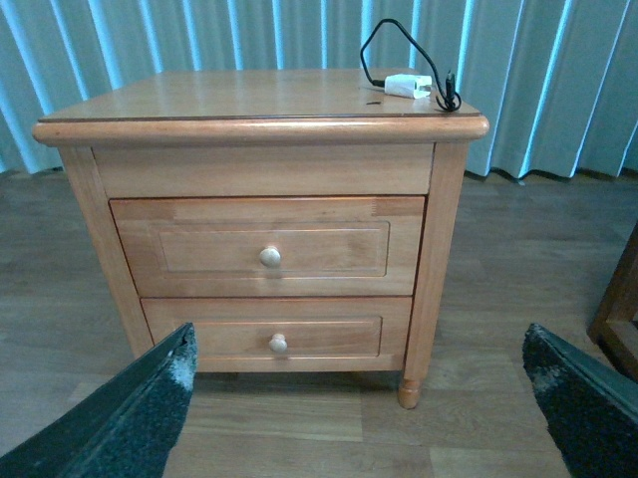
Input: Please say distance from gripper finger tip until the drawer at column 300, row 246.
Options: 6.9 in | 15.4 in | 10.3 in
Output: 15.4 in
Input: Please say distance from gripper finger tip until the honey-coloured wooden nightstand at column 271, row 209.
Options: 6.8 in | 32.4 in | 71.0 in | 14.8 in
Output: 14.8 in
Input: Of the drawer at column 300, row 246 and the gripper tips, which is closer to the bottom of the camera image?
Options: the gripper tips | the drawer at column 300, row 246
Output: the gripper tips
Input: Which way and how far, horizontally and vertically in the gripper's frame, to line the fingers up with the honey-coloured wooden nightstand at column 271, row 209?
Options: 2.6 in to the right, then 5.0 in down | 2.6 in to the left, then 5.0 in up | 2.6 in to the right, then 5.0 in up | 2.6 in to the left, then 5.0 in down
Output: 2.6 in to the left, then 5.0 in down
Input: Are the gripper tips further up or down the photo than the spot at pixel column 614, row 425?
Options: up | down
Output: up
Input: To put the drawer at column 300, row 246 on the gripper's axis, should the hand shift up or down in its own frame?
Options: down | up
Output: down
